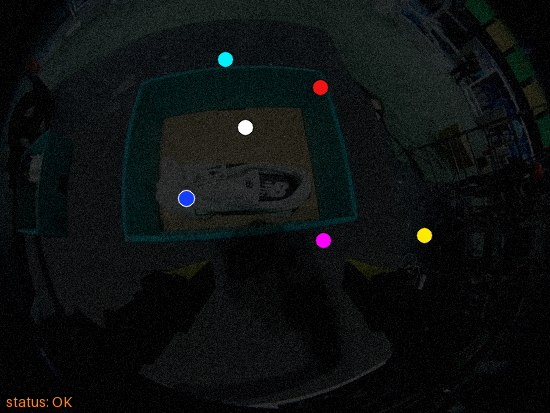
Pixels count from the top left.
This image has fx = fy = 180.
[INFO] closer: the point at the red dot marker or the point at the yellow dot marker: point at the red dot marker
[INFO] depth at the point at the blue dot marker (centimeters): 28.1
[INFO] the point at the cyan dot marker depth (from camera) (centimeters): 125.3
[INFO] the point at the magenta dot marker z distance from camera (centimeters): 40.2
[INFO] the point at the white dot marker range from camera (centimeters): 39.4
